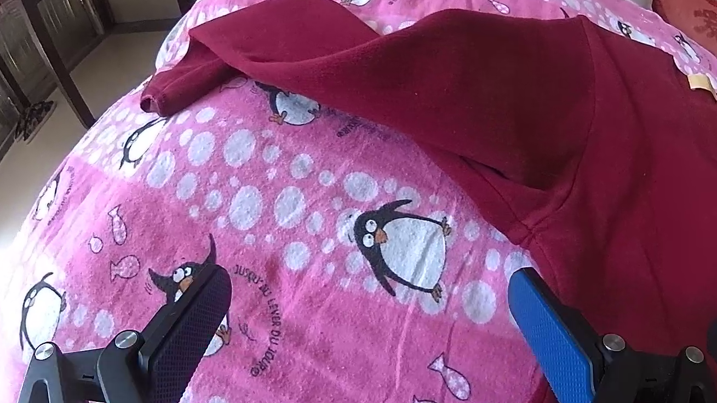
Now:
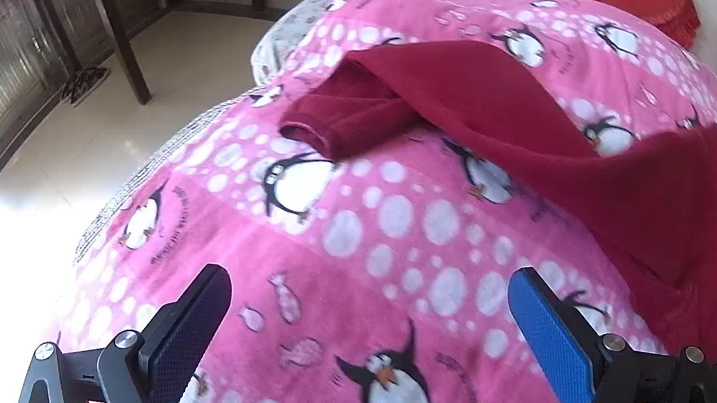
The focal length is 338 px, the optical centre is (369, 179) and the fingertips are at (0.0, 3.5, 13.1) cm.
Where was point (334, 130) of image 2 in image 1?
[163, 92]
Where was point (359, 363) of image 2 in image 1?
[167, 274]
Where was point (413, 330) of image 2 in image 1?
[213, 244]
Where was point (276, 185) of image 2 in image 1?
[130, 147]
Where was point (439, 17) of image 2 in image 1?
out of view
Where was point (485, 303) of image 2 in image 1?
[283, 216]
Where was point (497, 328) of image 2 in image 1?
[297, 241]
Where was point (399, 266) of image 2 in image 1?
[201, 189]
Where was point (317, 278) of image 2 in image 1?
[139, 206]
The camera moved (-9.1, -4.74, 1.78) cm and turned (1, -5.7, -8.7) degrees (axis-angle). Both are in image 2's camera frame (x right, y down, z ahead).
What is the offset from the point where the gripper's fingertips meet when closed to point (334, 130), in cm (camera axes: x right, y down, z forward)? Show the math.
Same point in image 1: (163, 92)
Lens distortion: too large to triangulate
Depth by eye ≈ 19.2 cm
Right of the camera = (x - centre x) · depth / focal length = (334 - 369) · 19.2 / 338 = -2.0 cm
Down from the camera = (y - centre y) · depth / focal length = (130 - 179) · 19.2 / 338 = -2.8 cm
Offset = (right, down, depth) - fingertips = (-2.0, -2.8, 19.2) - (0.0, 3.5, 13.1) = (-2.0, -6.3, 6.1) cm
Between the fingers? no
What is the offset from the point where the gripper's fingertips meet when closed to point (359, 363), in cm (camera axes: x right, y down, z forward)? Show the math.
Same point in image 1: (167, 274)
Lens distortion: too large to triangulate
Depth by eye ≈ 13.8 cm
Right of the camera ≈ -0.4 cm
Down from the camera ≈ 8.4 cm
Offset = (right, down, depth) - fingertips = (-0.4, 8.4, 13.8) - (0.0, 3.5, 13.1) = (-0.4, 4.9, 0.7) cm
Between the fingers? no
